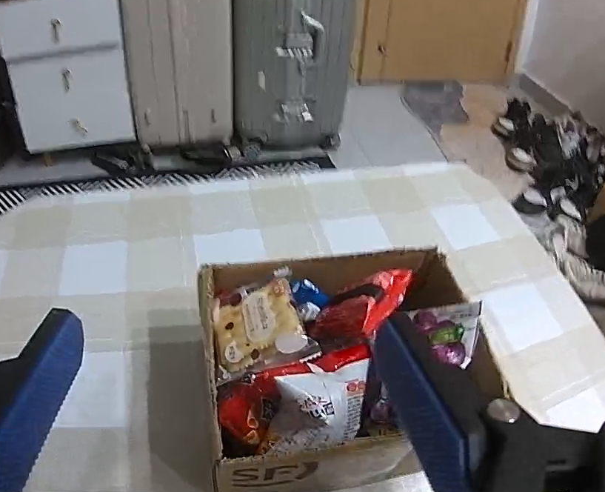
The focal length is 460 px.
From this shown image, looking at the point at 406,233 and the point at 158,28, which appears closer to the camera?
the point at 406,233

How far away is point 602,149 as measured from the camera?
1.94 m

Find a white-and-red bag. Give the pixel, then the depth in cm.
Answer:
(316,396), 35.6 cm

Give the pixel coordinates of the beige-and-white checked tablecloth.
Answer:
(109, 264)

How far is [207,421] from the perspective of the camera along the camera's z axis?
430 mm

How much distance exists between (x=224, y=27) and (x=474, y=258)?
1.24m

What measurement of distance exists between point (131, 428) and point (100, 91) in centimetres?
140.8

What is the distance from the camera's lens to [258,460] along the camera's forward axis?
305 millimetres

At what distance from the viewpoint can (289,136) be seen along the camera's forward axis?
178.3 centimetres

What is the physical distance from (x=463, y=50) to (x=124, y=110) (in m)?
1.99

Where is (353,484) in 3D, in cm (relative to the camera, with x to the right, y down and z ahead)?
(5.5, 22.4, 38.7)

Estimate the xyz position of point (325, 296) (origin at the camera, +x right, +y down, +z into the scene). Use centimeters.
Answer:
(2.3, 5.0, 44.8)

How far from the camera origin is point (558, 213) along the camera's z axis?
1714mm

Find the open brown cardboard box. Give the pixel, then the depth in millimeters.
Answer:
(302, 467), 326 millimeters

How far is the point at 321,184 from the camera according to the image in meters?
0.73

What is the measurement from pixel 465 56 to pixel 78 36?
7.145 ft

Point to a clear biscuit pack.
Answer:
[254, 330]

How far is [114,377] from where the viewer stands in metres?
0.45

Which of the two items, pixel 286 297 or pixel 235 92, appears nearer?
pixel 286 297

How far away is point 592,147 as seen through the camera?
1.97m

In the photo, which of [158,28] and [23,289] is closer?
[23,289]
